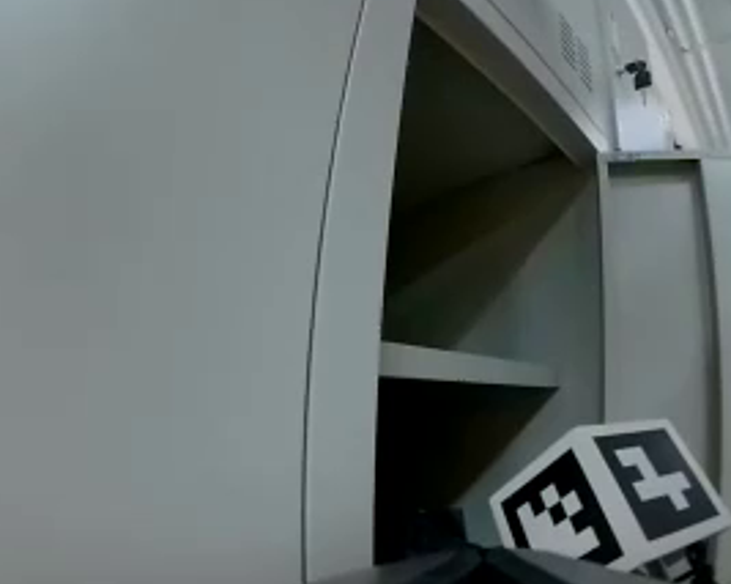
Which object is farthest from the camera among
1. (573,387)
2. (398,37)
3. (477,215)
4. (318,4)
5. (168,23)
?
(477,215)

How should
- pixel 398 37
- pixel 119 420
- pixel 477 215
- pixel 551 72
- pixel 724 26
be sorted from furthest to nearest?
pixel 724 26, pixel 477 215, pixel 551 72, pixel 398 37, pixel 119 420

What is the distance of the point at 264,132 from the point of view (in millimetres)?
141

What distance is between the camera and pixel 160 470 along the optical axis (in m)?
0.105

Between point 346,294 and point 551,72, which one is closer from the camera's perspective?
point 346,294

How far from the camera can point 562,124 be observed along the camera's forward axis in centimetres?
32.1

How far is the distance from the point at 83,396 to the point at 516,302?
38.8 cm

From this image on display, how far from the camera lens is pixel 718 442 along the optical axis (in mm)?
245

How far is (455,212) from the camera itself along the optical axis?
0.506m

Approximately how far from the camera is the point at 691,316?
282 millimetres

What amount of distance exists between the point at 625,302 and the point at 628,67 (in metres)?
0.323

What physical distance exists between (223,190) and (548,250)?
1.137 feet

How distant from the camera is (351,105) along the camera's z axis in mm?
167

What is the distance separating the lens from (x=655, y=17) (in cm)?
293.4

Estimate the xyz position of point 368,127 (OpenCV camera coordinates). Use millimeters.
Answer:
(0, -69, 170)

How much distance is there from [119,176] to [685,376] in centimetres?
38.6

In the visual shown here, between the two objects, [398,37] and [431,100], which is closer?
[398,37]

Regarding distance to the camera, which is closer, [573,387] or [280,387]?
[280,387]

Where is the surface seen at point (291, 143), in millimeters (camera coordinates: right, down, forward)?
(-27, -52, 147)

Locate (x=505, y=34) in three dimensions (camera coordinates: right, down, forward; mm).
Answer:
(90, -186, 261)

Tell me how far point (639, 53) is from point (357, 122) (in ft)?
2.257

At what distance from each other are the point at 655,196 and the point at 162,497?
416 mm

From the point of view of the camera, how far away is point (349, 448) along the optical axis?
0.143m
